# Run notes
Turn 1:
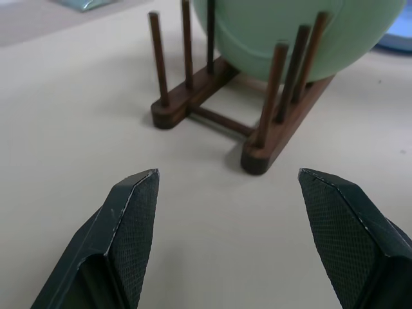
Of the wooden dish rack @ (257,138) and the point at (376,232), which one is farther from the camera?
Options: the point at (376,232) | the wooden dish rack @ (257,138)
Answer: the wooden dish rack @ (257,138)
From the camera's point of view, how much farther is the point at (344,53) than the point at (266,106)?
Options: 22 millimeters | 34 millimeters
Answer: 34 millimeters
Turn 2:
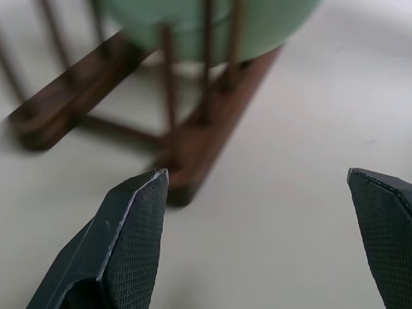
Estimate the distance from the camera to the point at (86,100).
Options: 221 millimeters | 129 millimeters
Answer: 221 millimeters
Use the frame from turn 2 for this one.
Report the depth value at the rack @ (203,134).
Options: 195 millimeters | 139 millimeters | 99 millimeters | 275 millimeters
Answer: 195 millimeters
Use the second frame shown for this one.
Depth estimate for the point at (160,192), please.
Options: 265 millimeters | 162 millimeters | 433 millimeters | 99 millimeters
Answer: 99 millimeters
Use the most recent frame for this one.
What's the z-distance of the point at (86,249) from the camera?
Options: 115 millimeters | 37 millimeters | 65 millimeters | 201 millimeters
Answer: 65 millimeters
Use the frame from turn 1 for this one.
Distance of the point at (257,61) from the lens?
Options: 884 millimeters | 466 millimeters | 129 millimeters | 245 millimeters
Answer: 245 millimeters
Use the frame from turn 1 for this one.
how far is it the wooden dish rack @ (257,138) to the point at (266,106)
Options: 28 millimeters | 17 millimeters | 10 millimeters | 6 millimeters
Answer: 28 millimeters
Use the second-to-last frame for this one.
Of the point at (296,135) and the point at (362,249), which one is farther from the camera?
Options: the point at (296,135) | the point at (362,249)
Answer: the point at (296,135)
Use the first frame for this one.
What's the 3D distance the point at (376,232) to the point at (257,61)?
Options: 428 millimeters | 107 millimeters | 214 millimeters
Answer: 214 millimeters
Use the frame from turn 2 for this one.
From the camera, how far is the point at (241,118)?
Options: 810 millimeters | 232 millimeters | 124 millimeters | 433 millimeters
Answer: 232 millimeters
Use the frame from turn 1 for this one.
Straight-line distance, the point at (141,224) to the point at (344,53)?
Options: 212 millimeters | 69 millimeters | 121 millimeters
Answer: 212 millimeters
